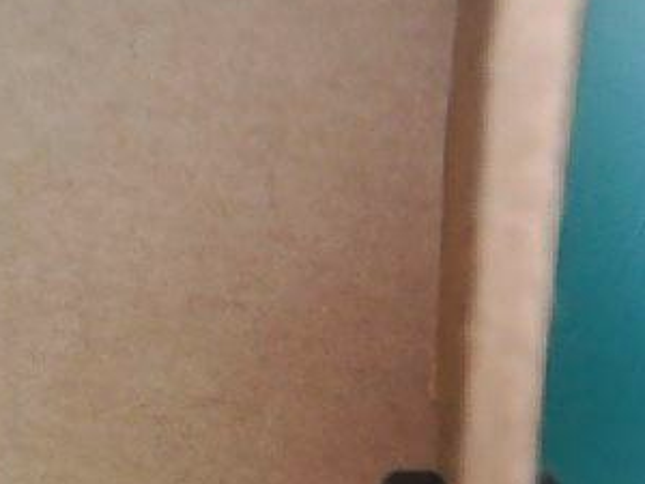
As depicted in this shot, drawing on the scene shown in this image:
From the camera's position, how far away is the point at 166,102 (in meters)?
0.164

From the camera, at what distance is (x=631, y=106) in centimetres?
16.0

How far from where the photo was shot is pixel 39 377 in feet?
0.577

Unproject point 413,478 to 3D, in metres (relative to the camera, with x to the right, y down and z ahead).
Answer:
(0.010, 0.026, 0.115)

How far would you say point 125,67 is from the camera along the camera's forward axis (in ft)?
0.539

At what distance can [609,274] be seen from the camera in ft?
0.535

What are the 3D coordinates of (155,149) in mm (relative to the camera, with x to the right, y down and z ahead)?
(-25, -14, 166)

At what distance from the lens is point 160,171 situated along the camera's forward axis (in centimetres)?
16.6

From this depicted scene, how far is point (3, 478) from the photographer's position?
18.0cm

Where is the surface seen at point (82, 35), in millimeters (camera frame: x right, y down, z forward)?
(-35, -30, 165)

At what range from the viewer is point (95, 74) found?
0.165m

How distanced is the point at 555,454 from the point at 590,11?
2.77 inches

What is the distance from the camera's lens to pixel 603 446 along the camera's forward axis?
0.165m
